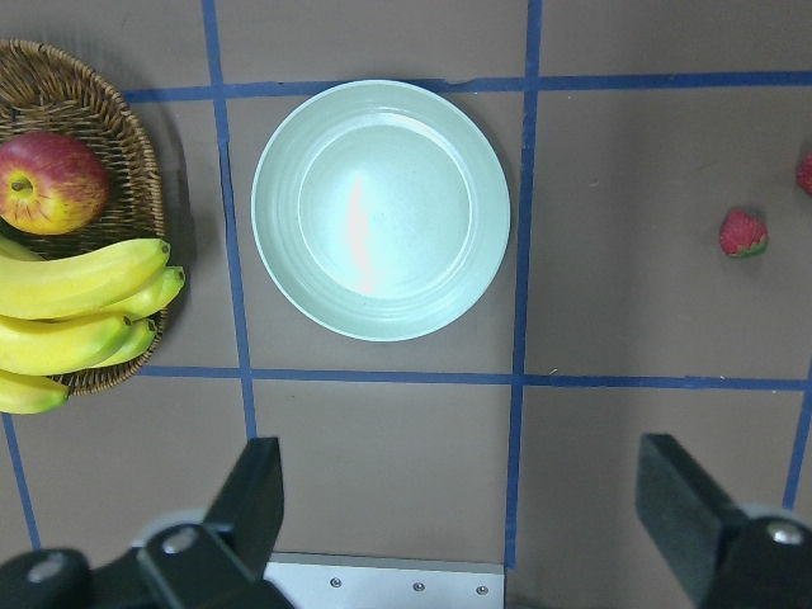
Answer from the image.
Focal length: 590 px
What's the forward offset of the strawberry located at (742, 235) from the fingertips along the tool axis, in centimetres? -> About 29.0 centimetres along the axis.
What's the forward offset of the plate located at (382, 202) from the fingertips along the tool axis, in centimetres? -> About 32.4 centimetres along the axis.
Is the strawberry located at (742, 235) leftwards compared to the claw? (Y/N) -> N.
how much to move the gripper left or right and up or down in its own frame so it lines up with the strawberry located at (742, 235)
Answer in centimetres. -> It's 22.0 centimetres right and 3.0 centimetres up in the gripper's frame.
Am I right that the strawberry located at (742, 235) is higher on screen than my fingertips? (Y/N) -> Y.
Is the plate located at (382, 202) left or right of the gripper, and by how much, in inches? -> Close to 1.8 inches left.
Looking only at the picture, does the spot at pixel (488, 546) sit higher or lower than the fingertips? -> In the picture, the spot at pixel (488, 546) appears lower than the fingertips.
